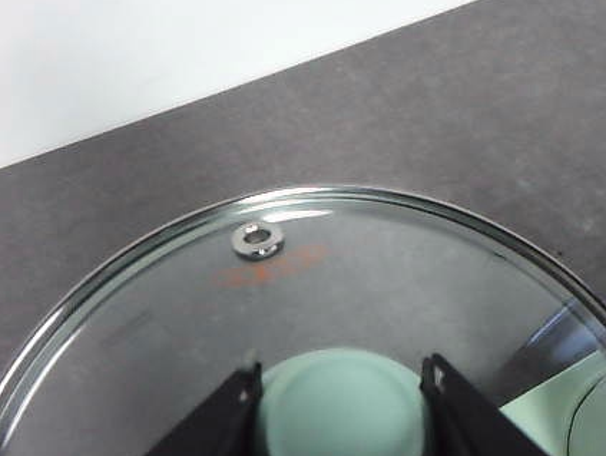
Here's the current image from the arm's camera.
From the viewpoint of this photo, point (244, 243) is 17cm away.
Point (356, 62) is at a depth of 64cm.
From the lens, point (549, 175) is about 56cm away.
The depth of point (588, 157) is 57cm.
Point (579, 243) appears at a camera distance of 52cm.
